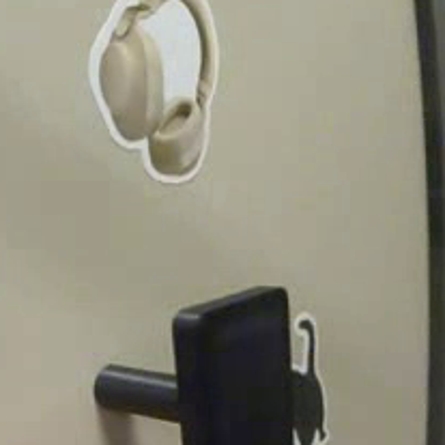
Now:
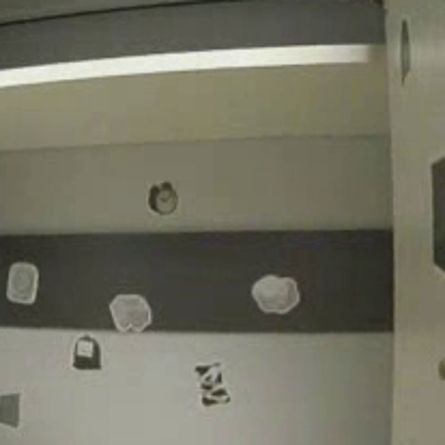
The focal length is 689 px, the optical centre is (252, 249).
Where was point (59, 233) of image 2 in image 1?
hidden
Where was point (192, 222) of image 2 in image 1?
hidden
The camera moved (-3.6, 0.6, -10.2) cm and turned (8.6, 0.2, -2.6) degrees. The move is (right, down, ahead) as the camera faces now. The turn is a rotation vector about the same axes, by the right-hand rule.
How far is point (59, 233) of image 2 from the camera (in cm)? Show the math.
In image 1: hidden, so can't triangulate
Depth ≈ 85.3 cm
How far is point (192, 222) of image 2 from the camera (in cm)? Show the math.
In image 1: hidden, so can't triangulate
Depth ≈ 84.2 cm
